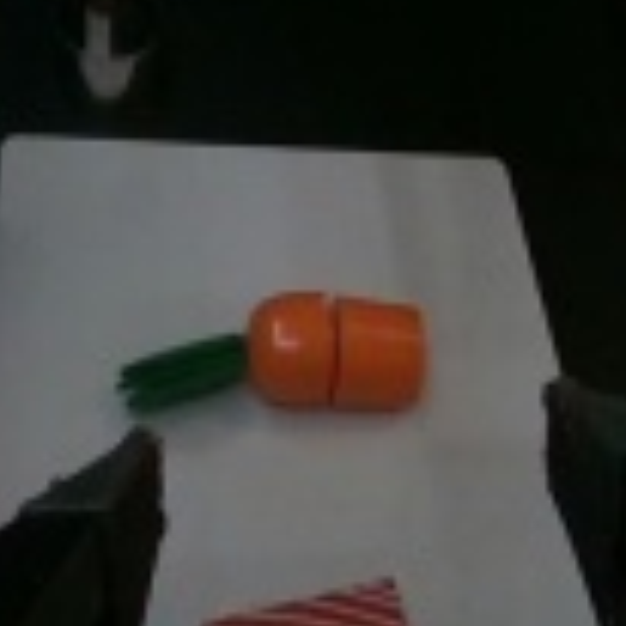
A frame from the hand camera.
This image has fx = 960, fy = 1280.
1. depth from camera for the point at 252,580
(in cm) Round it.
36
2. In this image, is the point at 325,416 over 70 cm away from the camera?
no
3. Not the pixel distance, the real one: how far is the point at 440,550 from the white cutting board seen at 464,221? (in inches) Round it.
6
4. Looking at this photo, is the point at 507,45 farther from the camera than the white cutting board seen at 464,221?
yes
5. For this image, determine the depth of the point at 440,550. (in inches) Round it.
15
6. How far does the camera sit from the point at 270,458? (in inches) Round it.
15
